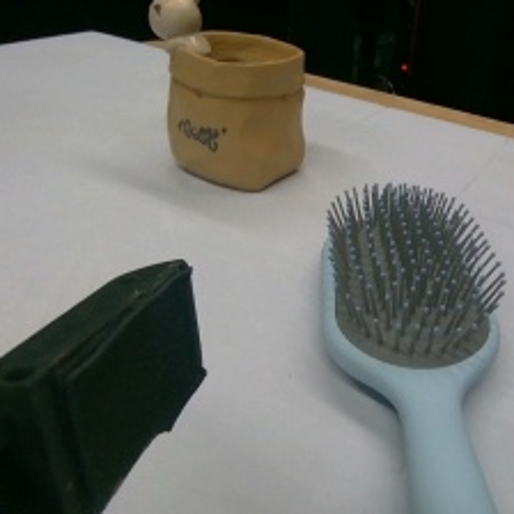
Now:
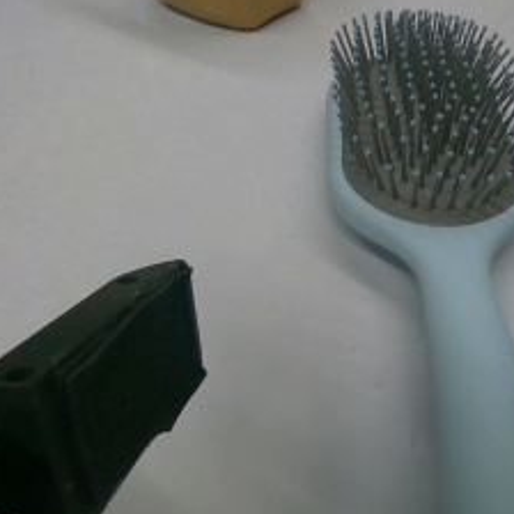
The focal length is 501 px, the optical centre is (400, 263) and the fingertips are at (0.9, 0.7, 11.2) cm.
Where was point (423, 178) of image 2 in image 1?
[404, 328]
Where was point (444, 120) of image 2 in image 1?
[420, 281]
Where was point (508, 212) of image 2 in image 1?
[476, 355]
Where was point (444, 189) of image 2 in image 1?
[421, 337]
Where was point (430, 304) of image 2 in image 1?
[409, 434]
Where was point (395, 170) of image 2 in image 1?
[381, 321]
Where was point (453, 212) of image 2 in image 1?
[429, 356]
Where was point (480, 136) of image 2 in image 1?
[450, 294]
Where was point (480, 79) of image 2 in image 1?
[449, 245]
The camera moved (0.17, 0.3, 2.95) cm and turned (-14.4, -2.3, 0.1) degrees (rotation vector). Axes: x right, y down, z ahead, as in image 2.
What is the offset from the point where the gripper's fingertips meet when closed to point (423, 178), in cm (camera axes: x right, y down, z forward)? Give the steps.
In image 1: (404, 328)
Lens distortion: small
With the camera's turn undone = (404, 328) rotated by (14.4, 2.3, -0.1) degrees = (424, 201)
Parallax in y = 201 - 178 = 23 px
Pixels from centre = 201 - 263 = -62 px
Depth = (focal length · move down - pixels from centre · move ahead) / parallax = (501 · 0.3 - (-62) · 2.95) / 23 = (150.3 - (-182.9)) / 23 = 333.2 / 23 = 14.5 cm
Right of the camera = (x - centre x) · depth / focal length = (423 - 400) · 14.5 / 501 = 0.7 cm
Down from the camera = (y - centre y) · depth / focal length = (178 - 263) · 14.5 / 501 = -2.5 cm
Offset = (right, down, depth) - fingertips = (0.7, -2.5, 14.5) - (0.9, 0.7, 11.2) = (-0.2, -3.2, 3.3) cm
Between the fingers? no
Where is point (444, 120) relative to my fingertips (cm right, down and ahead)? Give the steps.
In image 1: (420, 281)
Lens distortion: small
With the camera's turn undone = (420, 281) rotated by (14.4, 2.3, -0.1) degrees = (441, 153)
Parallax in y = 153 - 120 = 33 px
Pixels from centre = 153 - 263 = -110 px
Depth = (focal length · move down - pixels from centre · move ahead) / parallax = (501 · 0.3 - (-110) · 2.95) / 33 = (150.3 - (-324.5)) / 33 = 474.8 / 33 = 14.4 cm
Right of the camera = (x - centre x) · depth / focal length = (444 - 400) · 14.4 / 501 = 1.3 cm
Down from the camera = (y - centre y) · depth / focal length = (120 - 263) · 14.4 / 501 = -4.1 cm
Offset = (right, down, depth) - fingertips = (1.3, -4.1, 14.4) - (0.9, 0.7, 11.2) = (0.4, -4.8, 3.2) cm
Between the fingers? no
